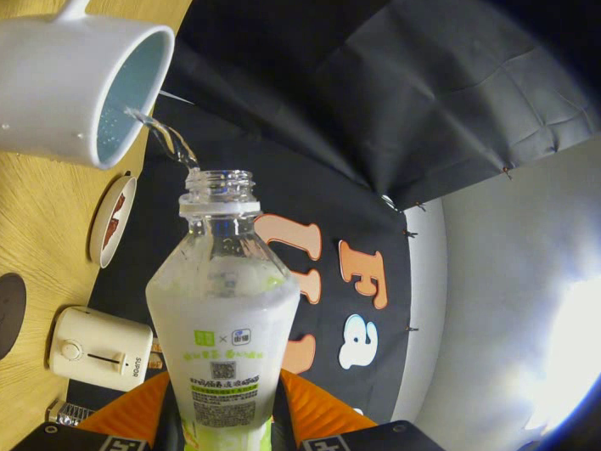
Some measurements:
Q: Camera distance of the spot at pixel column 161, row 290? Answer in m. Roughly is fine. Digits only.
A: 0.08
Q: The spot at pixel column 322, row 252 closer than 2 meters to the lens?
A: yes
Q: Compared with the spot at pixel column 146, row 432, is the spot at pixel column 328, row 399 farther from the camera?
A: yes
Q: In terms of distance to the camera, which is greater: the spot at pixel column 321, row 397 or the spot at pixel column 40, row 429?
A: spot at pixel column 321, row 397
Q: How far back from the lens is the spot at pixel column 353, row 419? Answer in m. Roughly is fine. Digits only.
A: 0.08
